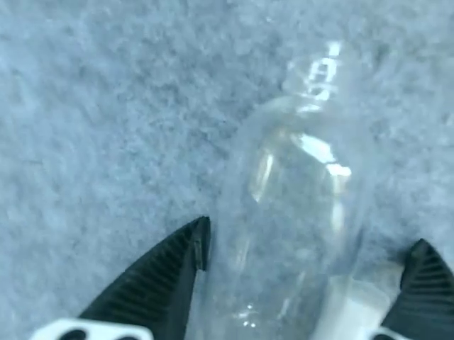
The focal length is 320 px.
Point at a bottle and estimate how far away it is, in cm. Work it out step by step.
Location: (299, 180)
Edge pixels: (225, 180), (364, 209)
Apparent size = sqrt((364 - 225)^2 + (209 - 180)^2) = 142 px
Real size ≈ 4.8 cm
Depth = focal length * real size / apparent size = 320 * 4.8 / 142 = 10.8 cm
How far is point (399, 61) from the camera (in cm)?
10.0
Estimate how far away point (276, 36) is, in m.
0.103
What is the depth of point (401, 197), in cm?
10.5
